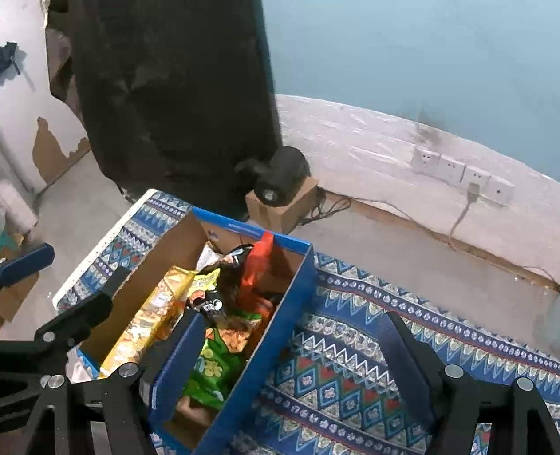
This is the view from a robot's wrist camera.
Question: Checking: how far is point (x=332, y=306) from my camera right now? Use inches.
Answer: Its depth is about 15.8 in.

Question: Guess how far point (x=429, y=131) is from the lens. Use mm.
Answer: It's about 681 mm away.

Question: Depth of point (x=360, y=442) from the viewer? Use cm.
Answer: About 26.7 cm.

